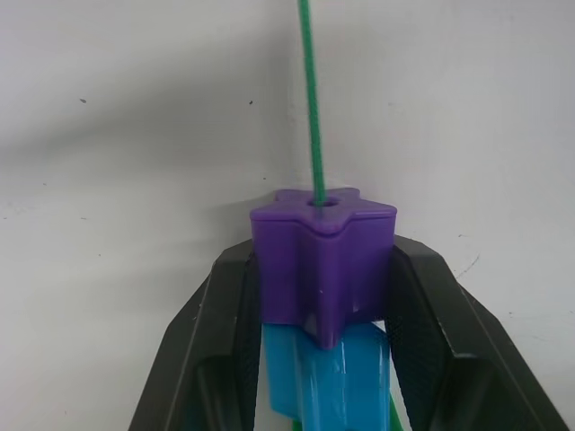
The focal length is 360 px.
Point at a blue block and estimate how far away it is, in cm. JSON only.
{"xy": [327, 381], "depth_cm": 8.6}
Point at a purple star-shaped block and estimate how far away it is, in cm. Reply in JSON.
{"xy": [323, 269], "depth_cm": 7.4}
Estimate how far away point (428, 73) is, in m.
0.095
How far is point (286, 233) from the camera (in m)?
0.080
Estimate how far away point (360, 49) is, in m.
0.093
